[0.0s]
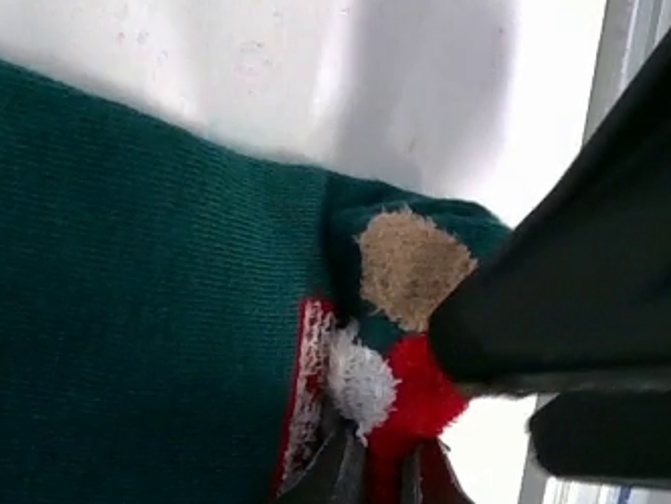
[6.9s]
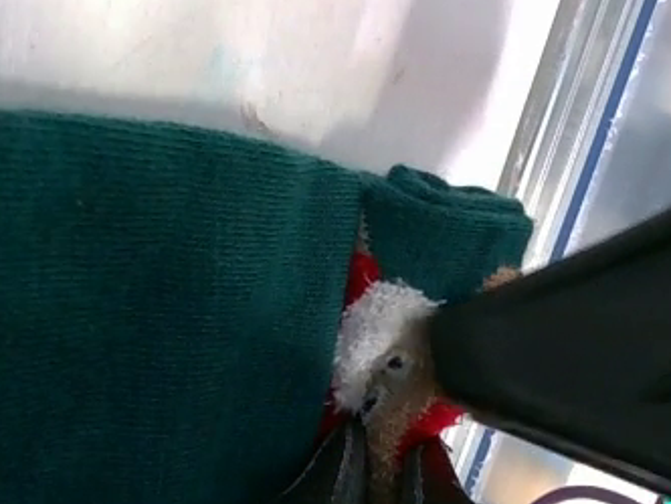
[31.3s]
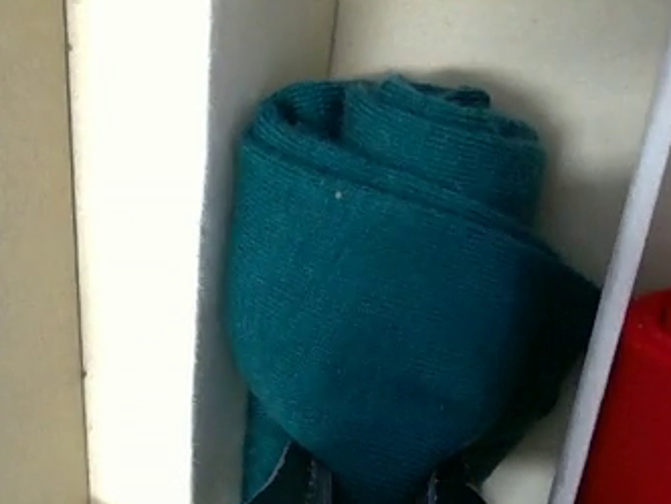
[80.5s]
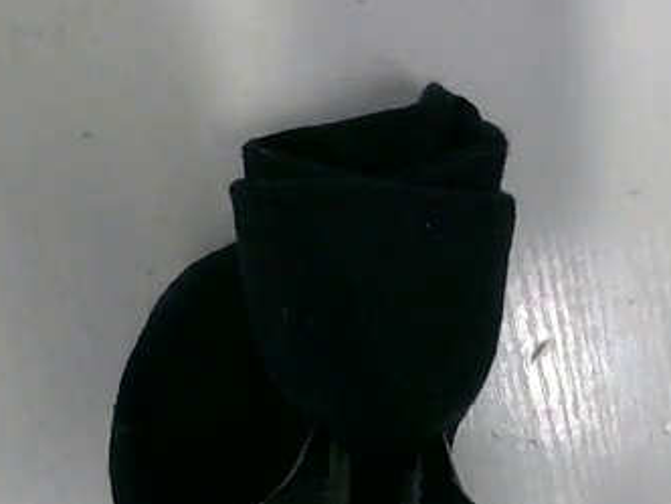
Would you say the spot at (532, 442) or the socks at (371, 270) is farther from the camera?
the spot at (532, 442)

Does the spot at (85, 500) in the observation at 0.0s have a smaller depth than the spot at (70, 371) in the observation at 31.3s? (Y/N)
Y

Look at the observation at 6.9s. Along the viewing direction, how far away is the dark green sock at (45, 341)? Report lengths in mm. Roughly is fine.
84 millimeters

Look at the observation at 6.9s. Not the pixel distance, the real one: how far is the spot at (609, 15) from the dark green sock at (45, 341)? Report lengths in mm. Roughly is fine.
211 millimeters

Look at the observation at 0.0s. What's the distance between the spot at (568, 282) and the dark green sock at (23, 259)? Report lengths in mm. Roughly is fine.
71 millimeters

